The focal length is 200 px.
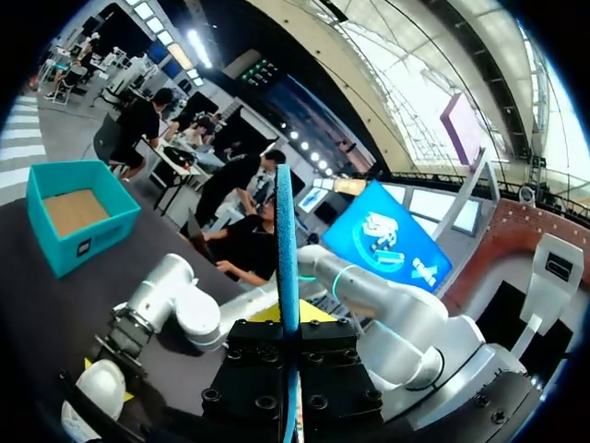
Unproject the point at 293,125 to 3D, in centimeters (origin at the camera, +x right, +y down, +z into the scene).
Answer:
(0.9, -285.8, 506.5)

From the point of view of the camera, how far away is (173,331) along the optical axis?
0.431m

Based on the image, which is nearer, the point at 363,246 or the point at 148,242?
the point at 148,242

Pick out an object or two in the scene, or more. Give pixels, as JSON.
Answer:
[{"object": "insole", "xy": [283, 239]}]

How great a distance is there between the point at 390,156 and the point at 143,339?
20.524 ft

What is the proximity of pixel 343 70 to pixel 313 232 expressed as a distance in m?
4.750

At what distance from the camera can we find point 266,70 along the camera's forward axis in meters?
4.299

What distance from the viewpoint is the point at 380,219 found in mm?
1400

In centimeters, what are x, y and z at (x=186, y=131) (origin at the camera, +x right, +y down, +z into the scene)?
(-193.4, -171.4, 285.6)

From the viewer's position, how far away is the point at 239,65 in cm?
411.0

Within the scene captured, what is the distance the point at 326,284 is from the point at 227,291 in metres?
0.546

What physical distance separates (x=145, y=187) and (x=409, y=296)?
10.310 feet

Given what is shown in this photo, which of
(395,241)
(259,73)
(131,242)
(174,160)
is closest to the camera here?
(131,242)

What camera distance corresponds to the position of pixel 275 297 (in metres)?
0.513

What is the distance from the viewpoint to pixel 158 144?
1.500 meters

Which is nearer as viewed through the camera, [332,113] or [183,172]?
[183,172]

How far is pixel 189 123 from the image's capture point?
114.83 inches

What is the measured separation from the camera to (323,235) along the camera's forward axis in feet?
4.845
